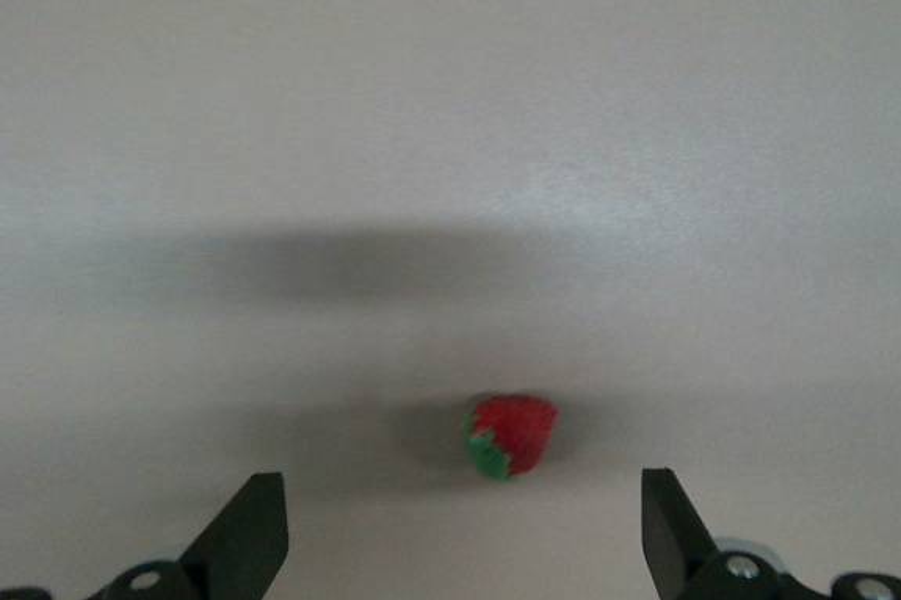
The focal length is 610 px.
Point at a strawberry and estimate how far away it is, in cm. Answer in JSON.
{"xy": [513, 436], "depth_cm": 21.8}
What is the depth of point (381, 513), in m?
0.237
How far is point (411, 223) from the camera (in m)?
0.233
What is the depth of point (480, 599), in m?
0.240
